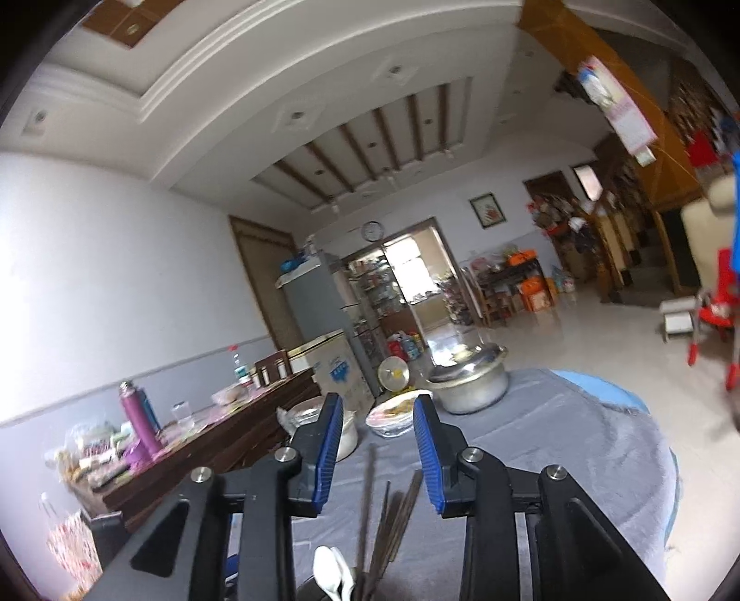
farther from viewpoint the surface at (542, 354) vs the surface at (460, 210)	the surface at (460, 210)
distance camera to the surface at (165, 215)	5.9ft
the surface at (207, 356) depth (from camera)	6.1ft
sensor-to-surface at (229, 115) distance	4.9ft
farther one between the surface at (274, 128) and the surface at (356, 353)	the surface at (356, 353)
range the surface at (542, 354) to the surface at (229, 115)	10.4ft
